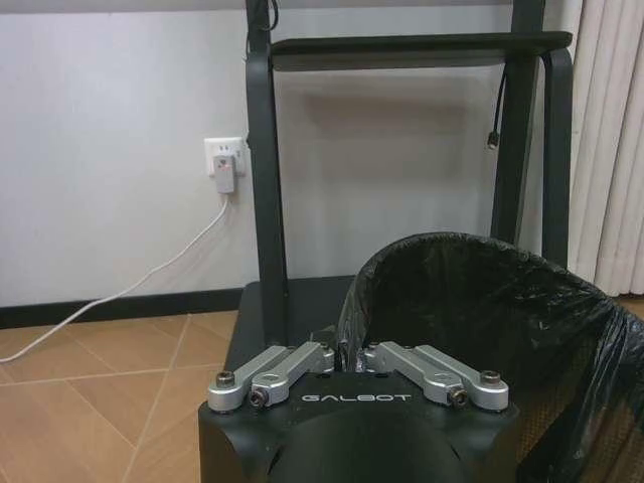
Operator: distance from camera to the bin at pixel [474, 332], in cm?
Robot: Approx. 29.3 cm.
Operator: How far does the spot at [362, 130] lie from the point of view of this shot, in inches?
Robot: Approx. 36.7 in.
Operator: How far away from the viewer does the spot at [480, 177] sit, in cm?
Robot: Approx. 100.4 cm.
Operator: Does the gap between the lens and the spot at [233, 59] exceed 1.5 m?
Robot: No.
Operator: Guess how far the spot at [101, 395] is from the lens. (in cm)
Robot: Approx. 74.4 cm.
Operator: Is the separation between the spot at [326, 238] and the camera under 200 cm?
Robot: Yes.
